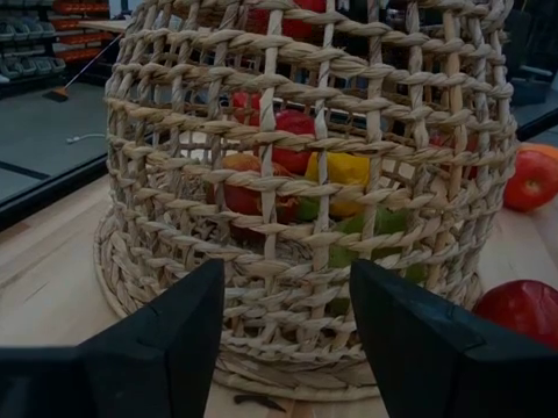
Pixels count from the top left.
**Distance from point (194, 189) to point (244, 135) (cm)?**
4.8

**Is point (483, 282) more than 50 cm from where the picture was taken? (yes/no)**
no

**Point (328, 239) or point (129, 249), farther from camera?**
point (129, 249)

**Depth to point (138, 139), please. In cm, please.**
22.0

